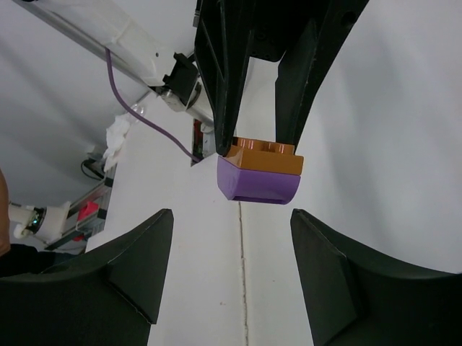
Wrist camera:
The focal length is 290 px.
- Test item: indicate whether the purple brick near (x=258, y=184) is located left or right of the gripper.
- right
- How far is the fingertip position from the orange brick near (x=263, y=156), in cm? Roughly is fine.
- 4cm
